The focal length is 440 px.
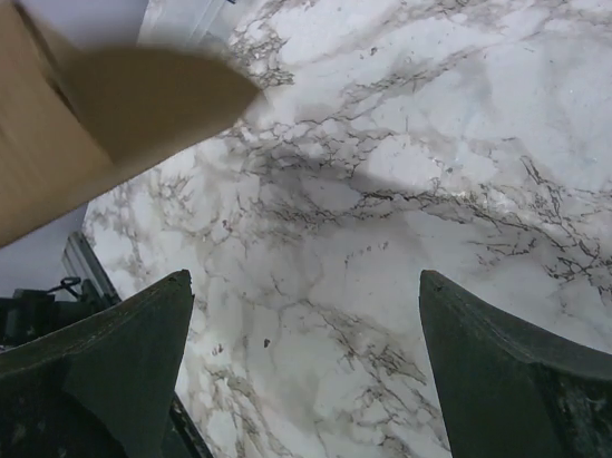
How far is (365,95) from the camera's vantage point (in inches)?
14.37

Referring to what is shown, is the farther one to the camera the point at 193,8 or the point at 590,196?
the point at 193,8

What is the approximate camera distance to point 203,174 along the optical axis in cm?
55.4

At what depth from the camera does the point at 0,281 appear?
918 mm

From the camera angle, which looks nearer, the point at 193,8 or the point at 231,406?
the point at 231,406

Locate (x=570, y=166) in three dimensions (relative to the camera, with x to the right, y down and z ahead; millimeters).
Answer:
(148, -35, 238)

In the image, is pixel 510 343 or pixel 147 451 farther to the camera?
pixel 147 451

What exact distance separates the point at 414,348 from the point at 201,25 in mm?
458

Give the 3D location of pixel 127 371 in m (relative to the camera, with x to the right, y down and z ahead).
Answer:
(-0.041, 0.033, 0.101)

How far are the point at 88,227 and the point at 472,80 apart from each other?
0.803m

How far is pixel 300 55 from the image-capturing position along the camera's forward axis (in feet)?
1.451

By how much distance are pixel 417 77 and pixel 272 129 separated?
17.7 centimetres

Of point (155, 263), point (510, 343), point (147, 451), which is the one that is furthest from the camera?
point (155, 263)

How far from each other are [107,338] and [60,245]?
1000 mm

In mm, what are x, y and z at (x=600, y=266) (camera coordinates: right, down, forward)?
(153, 20, 219)

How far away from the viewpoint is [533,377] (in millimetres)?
67

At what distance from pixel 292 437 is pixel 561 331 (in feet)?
0.770

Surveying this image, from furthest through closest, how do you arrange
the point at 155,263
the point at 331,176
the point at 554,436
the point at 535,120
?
the point at 155,263, the point at 331,176, the point at 535,120, the point at 554,436

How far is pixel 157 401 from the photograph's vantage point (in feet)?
0.390

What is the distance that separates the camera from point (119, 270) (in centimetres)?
71.5

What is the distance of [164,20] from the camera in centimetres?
62.0

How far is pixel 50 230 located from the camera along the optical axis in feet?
3.086

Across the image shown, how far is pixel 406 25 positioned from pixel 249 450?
0.395 meters
